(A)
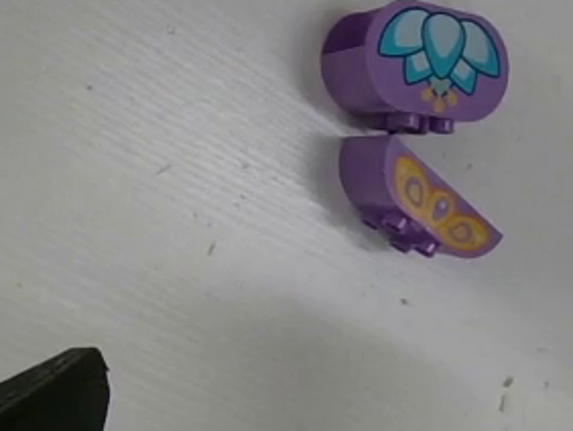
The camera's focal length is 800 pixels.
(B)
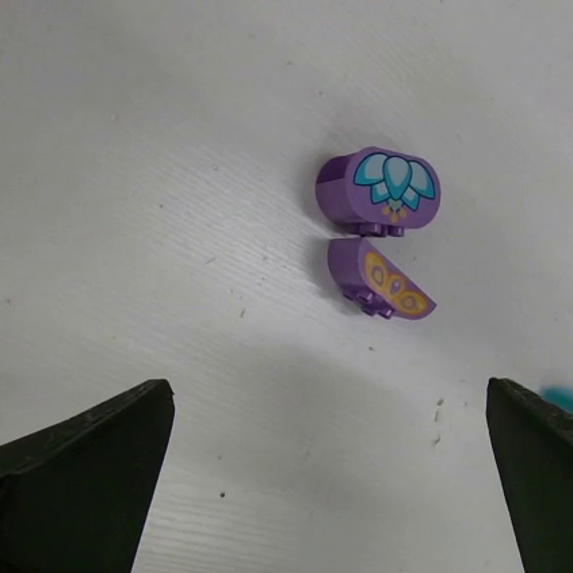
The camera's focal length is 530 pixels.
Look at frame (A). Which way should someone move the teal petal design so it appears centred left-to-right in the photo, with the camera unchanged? Left
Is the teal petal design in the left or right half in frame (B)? Right
